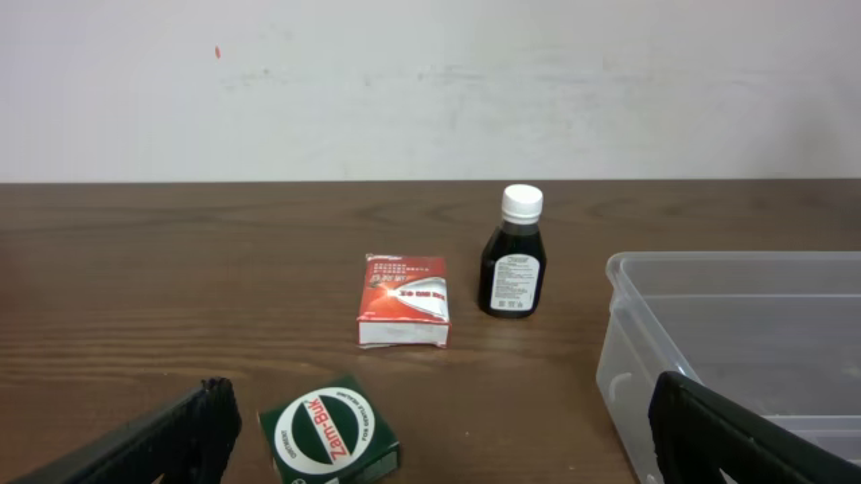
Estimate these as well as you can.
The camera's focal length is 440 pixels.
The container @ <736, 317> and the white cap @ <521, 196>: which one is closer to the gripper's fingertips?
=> the white cap
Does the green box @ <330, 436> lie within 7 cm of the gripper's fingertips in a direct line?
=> no
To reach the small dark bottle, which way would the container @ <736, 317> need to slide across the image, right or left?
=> left
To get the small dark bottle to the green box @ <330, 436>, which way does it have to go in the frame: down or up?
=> down
